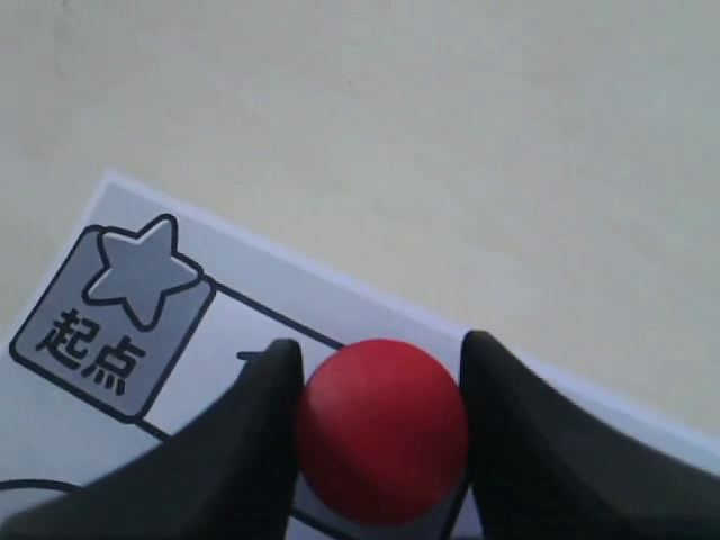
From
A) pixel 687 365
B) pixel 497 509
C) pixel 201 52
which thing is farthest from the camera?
pixel 201 52

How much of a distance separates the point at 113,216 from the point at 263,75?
0.237 ft

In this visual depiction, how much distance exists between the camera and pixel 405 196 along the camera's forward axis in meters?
0.18

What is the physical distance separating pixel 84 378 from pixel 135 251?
0.139 feet

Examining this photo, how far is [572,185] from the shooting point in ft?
0.57

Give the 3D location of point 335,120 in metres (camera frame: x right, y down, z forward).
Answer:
(-0.008, -0.044, 0.192)

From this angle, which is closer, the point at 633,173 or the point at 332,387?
the point at 332,387

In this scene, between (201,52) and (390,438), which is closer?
(390,438)

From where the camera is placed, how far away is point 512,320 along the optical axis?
0.538ft

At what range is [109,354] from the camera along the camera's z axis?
0.575 feet

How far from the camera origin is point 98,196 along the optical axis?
193 mm

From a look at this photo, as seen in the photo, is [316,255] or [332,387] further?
[316,255]

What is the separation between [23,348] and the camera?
0.588ft

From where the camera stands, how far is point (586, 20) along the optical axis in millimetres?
193

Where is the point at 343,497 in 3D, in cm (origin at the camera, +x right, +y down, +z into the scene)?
(-0.3, 4.6, 10.2)

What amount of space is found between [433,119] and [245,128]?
0.07 meters

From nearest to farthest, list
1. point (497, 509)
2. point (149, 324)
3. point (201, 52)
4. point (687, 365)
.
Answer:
point (497, 509)
point (687, 365)
point (149, 324)
point (201, 52)

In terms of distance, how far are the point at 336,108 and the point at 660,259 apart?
0.372 feet

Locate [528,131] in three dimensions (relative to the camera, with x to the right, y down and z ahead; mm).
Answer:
(56, -38, 183)

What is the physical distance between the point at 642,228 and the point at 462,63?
0.08 m

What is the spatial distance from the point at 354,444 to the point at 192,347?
0.09m

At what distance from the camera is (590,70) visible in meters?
0.19

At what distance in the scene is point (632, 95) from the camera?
0.18m
